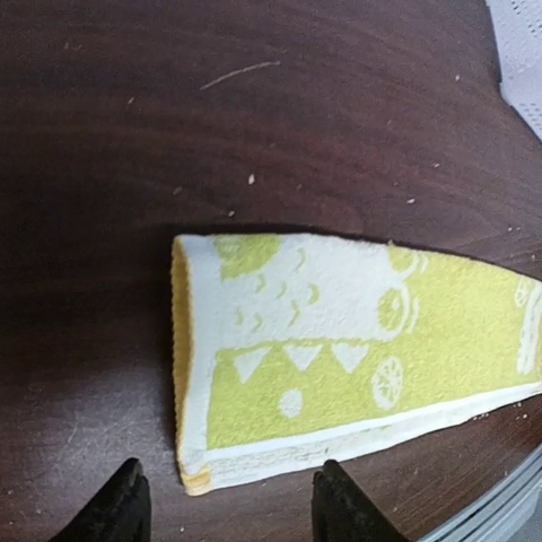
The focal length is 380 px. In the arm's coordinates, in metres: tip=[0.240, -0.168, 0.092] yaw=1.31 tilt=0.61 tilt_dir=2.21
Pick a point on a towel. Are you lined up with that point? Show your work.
Towel: pixel (324, 347)
Spot straight below the gripper: (161, 402)
Gap right in the picture ≈ 0.085 m
Gap up in the picture ≈ 0.023 m
Picture right, in the arm's axes = (cos(yaw), sin(yaw)) = (cos(1.31), sin(1.31)) = (0.258, 0.966)
Picture up, in the arm's axes = (-sin(yaw), cos(yaw)) = (-0.966, 0.258)
Move = gap right * picture right + gap up * picture up = 0.085 * (0.258, 0.966) + 0.023 * (-0.966, 0.258) = (0.000, 0.088) m
Target = tip + move = (0.240, -0.168) + (0.000, 0.088) = (0.240, -0.080) m
Distance to move = sqrt(0.000^2 + 0.088^2) = 0.088 m
Lined up (within 0.02 m)? 0.088 >= 0.02, so no
